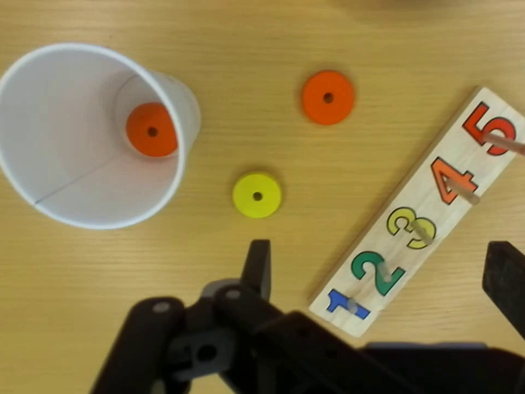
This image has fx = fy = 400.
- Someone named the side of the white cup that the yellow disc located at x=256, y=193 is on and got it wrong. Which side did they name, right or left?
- left
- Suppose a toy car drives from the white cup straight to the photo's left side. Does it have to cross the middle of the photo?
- no
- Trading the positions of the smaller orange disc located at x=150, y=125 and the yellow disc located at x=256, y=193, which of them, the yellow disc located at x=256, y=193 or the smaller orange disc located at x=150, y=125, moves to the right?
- the smaller orange disc
